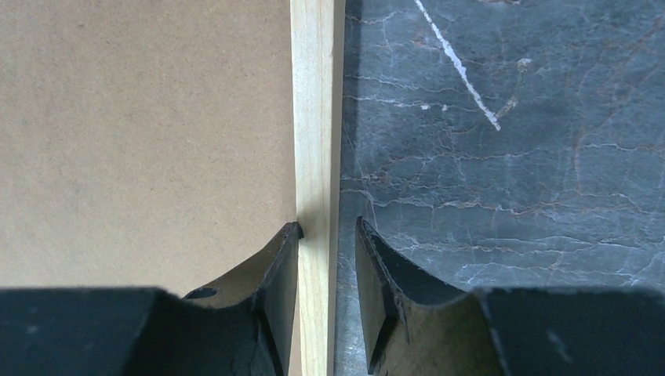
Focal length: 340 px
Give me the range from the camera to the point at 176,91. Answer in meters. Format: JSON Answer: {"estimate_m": 0.145}
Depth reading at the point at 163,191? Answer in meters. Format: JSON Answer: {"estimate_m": 0.175}
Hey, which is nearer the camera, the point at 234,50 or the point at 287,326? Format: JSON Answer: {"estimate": "point at 287,326"}
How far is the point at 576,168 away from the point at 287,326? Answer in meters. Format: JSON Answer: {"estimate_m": 0.116}
